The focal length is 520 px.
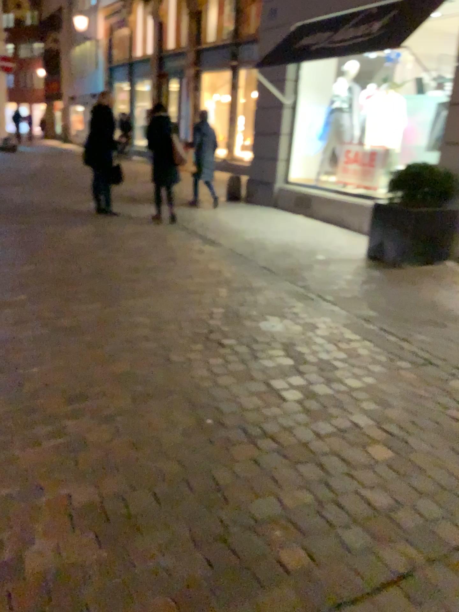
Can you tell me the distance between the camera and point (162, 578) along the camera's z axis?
149 centimetres

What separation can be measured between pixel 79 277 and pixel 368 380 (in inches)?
97.5

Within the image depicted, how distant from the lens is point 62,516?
67.0 inches

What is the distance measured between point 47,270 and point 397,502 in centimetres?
338

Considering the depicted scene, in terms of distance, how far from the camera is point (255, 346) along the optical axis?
3137mm

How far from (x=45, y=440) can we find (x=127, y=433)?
32 centimetres

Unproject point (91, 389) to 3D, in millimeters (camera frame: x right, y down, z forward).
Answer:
(-664, 436, 2486)

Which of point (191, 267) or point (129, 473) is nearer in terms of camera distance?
point (129, 473)

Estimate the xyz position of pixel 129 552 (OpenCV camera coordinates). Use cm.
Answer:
(-30, 77, 157)

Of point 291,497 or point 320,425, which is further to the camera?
point 320,425

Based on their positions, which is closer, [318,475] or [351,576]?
[351,576]

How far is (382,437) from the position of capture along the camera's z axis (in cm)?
229

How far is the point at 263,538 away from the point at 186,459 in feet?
1.57

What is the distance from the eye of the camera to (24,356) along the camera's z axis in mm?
2805

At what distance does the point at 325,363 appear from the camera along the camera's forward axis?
3.01 m

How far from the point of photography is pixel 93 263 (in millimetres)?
4598

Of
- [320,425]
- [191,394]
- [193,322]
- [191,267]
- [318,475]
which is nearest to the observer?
[318,475]

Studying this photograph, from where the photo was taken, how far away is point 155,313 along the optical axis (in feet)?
11.6

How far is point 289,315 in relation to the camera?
376 cm

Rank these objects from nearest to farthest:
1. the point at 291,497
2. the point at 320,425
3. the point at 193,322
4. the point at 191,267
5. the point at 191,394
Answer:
the point at 291,497, the point at 320,425, the point at 191,394, the point at 193,322, the point at 191,267

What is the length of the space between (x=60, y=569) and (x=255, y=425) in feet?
3.34

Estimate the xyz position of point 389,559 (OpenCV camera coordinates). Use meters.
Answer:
(0.50, 0.81, 1.60)

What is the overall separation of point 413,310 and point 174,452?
270cm
